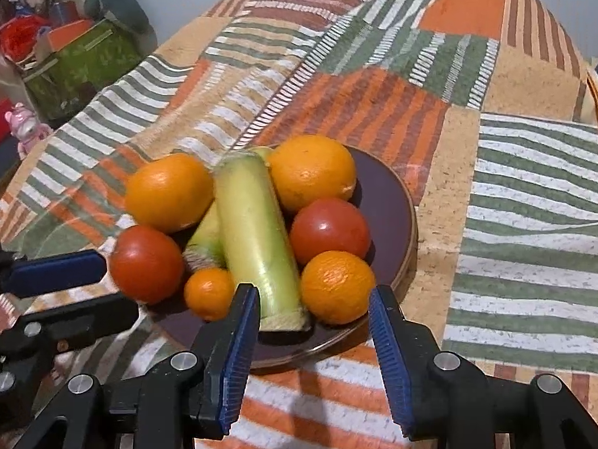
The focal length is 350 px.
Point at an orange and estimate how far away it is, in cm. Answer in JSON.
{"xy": [336, 284], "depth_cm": 15.9}
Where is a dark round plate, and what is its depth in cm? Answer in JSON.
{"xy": [383, 196], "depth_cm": 23.4}
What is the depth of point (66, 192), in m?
0.30
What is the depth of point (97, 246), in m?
0.28
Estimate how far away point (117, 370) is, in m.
0.18
